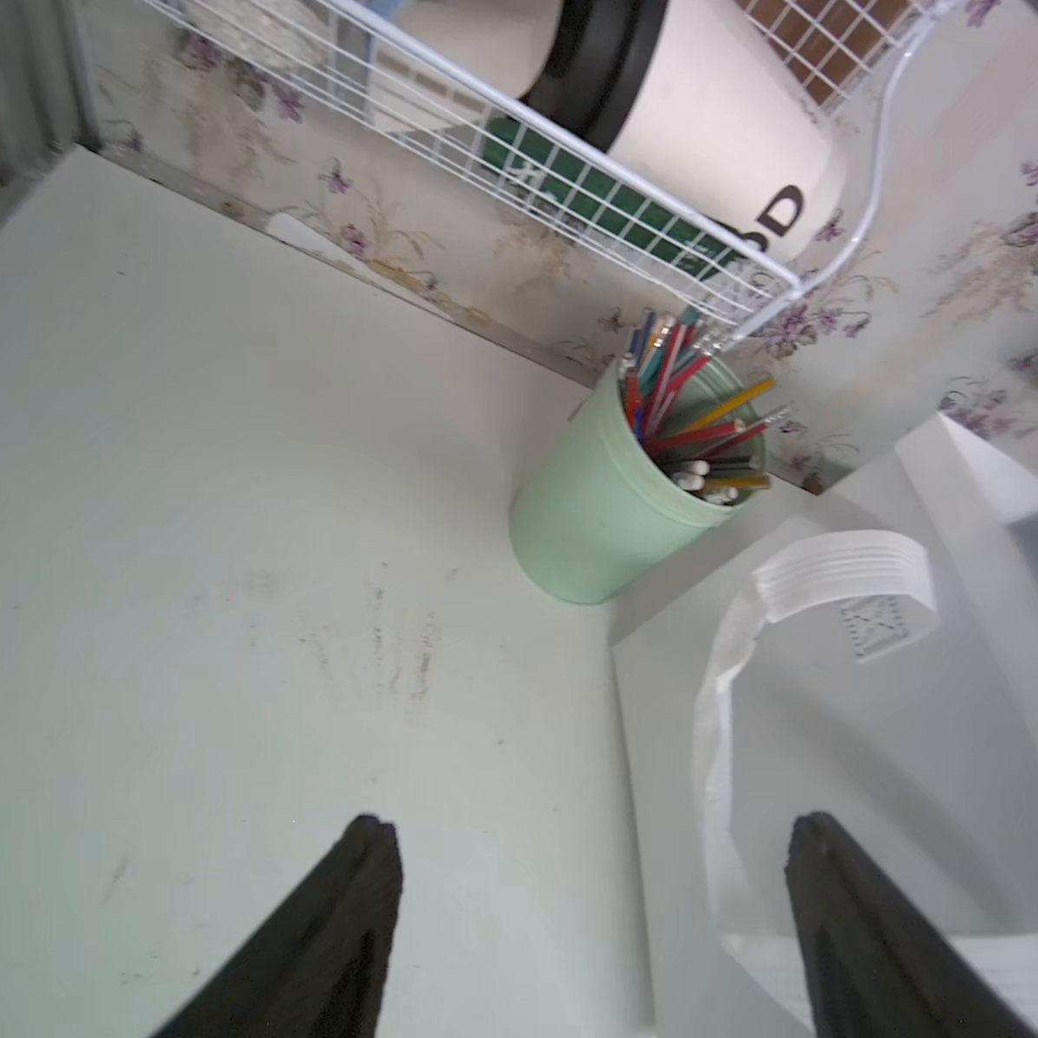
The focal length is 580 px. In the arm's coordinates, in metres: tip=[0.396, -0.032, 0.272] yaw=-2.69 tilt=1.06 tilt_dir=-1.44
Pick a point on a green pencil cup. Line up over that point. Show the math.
Green pencil cup: pixel (597, 512)
Where the gripper would land: (344, 848)
Error right in the picture ≈ 0.089 m
Error up in the picture ≈ 0.158 m
Picture right, in the arm's axes = (cos(yaw), sin(yaw)) = (cos(-2.69), sin(-2.69)) = (-0.900, -0.436)
Picture up, in the arm's axes = (-sin(yaw), cos(yaw)) = (0.436, -0.900)
Move = error right * picture right + error up * picture up = 0.089 * (-0.900, -0.436) + 0.158 * (0.436, -0.900) = (-0.011, -0.181) m
New position = tip + move = (0.396, -0.032) + (-0.011, -0.181) = (0.385, -0.213) m
Distance to move = sqrt((-0.011)^2 + (-0.181)^2) = 0.181 m
Lined up before moving (within 0.02 m)? 0.181 >= 0.02, so no
